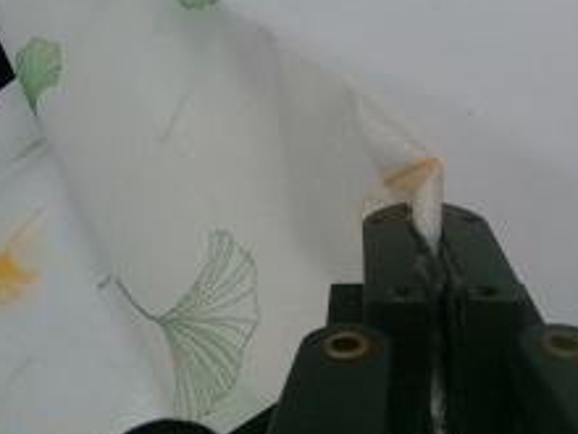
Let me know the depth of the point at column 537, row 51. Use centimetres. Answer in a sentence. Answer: From the lens, the point at column 537, row 51 is about 26.6 centimetres away.
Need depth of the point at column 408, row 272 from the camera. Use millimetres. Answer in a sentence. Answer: From the lens, the point at column 408, row 272 is about 86 millimetres away.
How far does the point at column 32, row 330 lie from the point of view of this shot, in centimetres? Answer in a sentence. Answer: The point at column 32, row 330 has a depth from the camera of 27.3 centimetres.
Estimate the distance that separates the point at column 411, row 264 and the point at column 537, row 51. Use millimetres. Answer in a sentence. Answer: The point at column 411, row 264 and the point at column 537, row 51 are 223 millimetres apart.
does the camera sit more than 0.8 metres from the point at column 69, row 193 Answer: No
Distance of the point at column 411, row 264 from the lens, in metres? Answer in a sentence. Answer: In camera coordinates, the point at column 411, row 264 has a depth of 0.089 metres.
